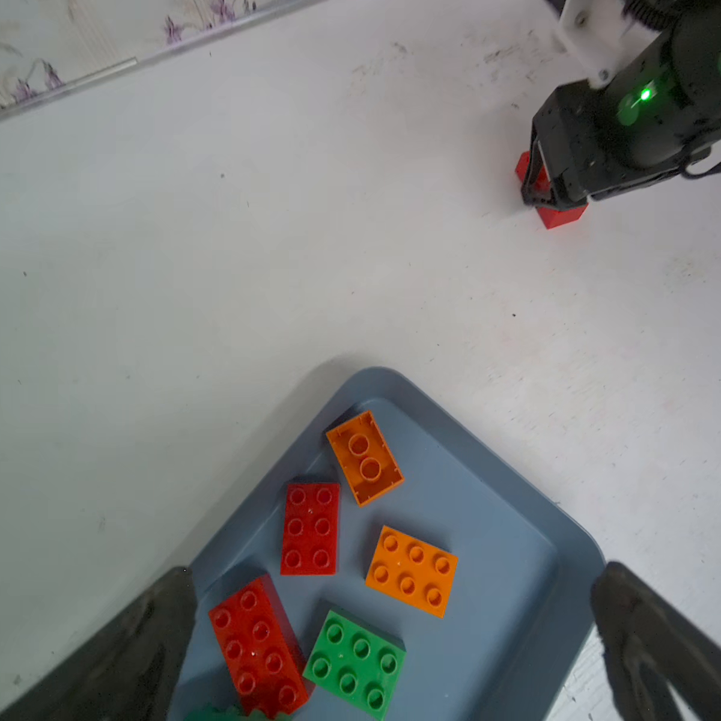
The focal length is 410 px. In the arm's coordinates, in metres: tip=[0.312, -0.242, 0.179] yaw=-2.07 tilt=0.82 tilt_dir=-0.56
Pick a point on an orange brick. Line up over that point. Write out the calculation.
Orange brick: at (414, 569)
Going straight down, the gripper lands at: (383, 539)
Gap right in the image ≈ 0.018 m
Gap up in the image ≈ -0.015 m
Image right, in the arm's axes = (cos(yaw), sin(yaw)) = (cos(-2.07), sin(-2.07)) = (-0.479, -0.878)
Image up, in the arm's axes = (-sin(yaw), cos(yaw)) = (0.878, -0.479)
Move = gap right × image right + gap up × image up = 0.018 × (-0.479, -0.878) + (-0.015) × (0.878, -0.479) = (-0.022, -0.009) m
Goal = tip + move = (0.312, -0.242) + (-0.022, -0.009) = (0.290, -0.251) m
Length of the move = √((-0.022)² + (-0.009)²) = 0.024 m
Lined up to begin with (within 0.02 m)? 0.024 ≥ 0.02, so no
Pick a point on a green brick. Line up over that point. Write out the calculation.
Green brick: at (354, 664)
Going straight down, the gripper lands at: (383, 539)
Gap right in the image ≈ -0.016 m
Gap up in the image ≈ -0.058 m
Image right, in the arm's axes = (cos(yaw), sin(yaw)) = (cos(-2.07), sin(-2.07)) = (-0.479, -0.878)
Image up, in the arm's axes = (-sin(yaw), cos(yaw)) = (0.878, -0.479)
Move = gap right × image right + gap up × image up = -0.016 × (-0.479, -0.878) + (-0.058) × (0.878, -0.479) = (-0.043, 0.042) m
Goal = tip + move = (0.312, -0.242) + (-0.043, 0.042) = (0.269, -0.200) m
Length of the move = √((-0.043)² + 0.042²) = 0.060 m
Lined up to begin with (within 0.02 m)? 0.060 ≥ 0.02, so no
